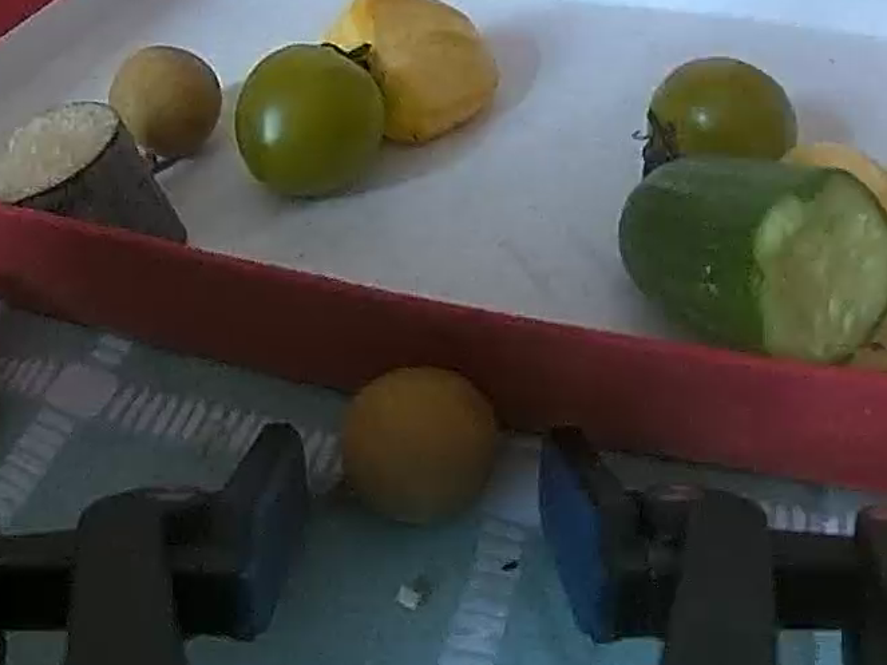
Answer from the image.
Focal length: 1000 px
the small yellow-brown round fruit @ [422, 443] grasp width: 2.6 cm
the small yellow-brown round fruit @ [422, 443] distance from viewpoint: 14.9 cm
